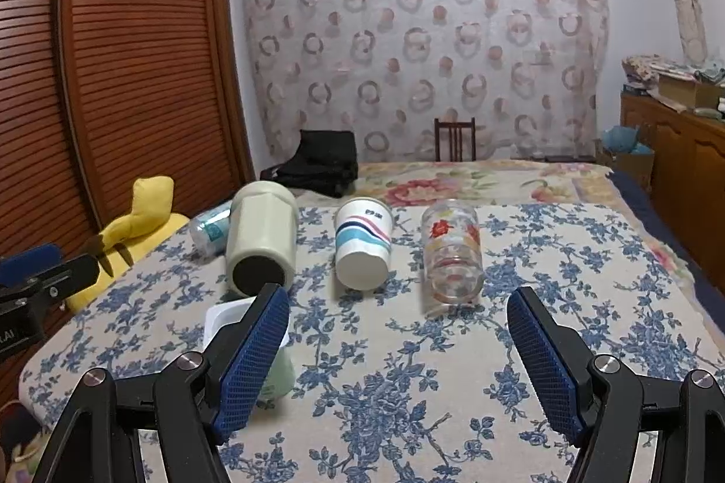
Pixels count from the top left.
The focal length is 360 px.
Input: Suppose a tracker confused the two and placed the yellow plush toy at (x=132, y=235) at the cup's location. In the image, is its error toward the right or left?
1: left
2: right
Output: 2
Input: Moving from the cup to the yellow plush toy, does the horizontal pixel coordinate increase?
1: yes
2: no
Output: 2
